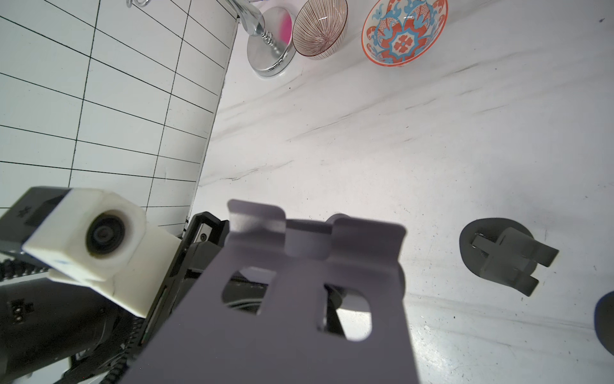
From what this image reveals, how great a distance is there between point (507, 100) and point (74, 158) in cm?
81.6

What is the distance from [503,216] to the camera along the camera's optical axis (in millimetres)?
308

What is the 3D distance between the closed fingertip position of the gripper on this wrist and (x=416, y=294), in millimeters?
342

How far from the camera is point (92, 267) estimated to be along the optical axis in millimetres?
92

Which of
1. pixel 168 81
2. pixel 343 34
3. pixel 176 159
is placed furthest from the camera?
pixel 176 159

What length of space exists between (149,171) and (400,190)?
0.641 meters

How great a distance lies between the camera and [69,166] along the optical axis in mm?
469

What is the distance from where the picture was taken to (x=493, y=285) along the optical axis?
30.8cm

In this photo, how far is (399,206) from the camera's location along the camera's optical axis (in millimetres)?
376

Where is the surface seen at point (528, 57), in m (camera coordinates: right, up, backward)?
(0.329, 0.179, -0.306)

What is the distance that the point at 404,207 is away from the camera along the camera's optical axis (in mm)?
372

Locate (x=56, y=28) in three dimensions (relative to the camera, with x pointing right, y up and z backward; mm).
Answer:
(-455, 287, -405)

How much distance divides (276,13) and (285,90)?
7.09 inches

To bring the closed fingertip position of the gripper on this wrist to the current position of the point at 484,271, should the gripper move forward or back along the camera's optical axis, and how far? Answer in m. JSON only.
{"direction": "forward", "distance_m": 0.138}

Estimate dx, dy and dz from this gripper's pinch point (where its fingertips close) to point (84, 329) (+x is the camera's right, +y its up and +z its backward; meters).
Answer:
(-0.148, -0.038, -0.053)

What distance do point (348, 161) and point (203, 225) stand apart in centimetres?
31.9

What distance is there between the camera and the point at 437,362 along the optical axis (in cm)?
33.4

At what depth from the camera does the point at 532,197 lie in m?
0.294

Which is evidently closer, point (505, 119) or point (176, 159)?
point (505, 119)

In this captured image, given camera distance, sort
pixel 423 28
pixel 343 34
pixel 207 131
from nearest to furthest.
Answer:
pixel 423 28, pixel 343 34, pixel 207 131

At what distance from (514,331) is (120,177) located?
2.701 feet

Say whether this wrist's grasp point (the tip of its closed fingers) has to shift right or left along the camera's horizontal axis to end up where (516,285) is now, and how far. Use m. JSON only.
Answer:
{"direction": "right", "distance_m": 0.259}

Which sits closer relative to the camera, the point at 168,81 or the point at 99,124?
the point at 99,124

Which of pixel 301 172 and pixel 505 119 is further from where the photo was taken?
pixel 301 172

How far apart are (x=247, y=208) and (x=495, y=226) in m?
0.383

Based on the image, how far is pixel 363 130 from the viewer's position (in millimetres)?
417

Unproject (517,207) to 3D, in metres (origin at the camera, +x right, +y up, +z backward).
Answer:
(0.309, -0.020, -0.301)
